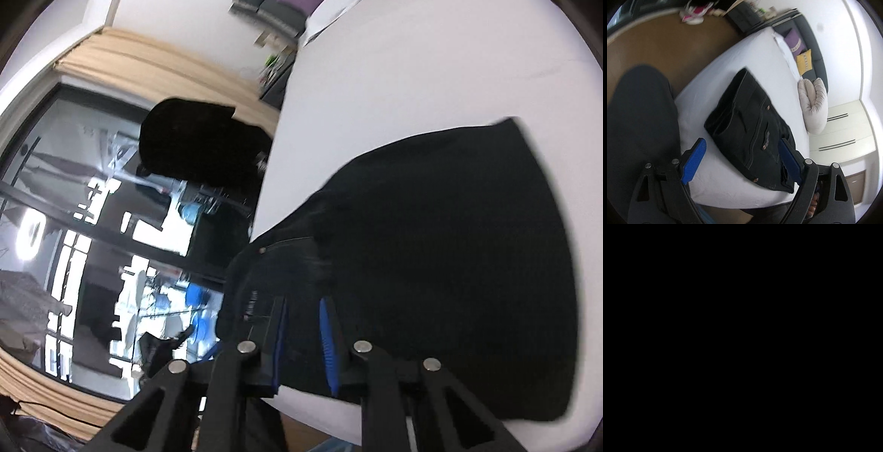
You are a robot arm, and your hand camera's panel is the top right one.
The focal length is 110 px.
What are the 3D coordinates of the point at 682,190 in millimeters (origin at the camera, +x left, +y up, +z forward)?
(36, -45, 42)

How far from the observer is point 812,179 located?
1.94 inches

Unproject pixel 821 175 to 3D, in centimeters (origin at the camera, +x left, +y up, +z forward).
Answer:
(-5.9, -4.8, 5.4)

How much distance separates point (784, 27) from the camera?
53.53 inches

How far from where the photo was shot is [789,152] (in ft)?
0.277

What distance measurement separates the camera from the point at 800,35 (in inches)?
50.63

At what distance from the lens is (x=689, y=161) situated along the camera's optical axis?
2.94 inches

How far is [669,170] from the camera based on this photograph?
0.181 feet

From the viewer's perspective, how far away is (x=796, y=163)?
0.070 m

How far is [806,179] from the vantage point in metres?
0.051
